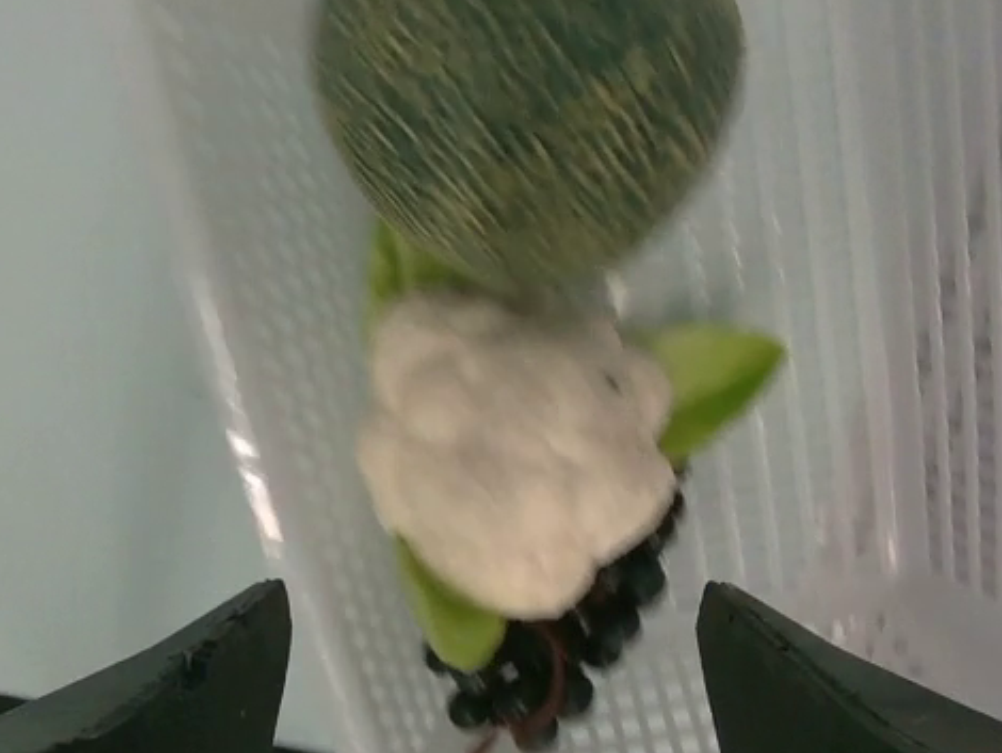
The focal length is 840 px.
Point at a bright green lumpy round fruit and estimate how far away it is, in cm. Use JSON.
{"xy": [525, 122], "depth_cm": 19.4}
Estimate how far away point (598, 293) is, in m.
0.296
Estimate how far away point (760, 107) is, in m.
0.301
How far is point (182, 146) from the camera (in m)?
0.225
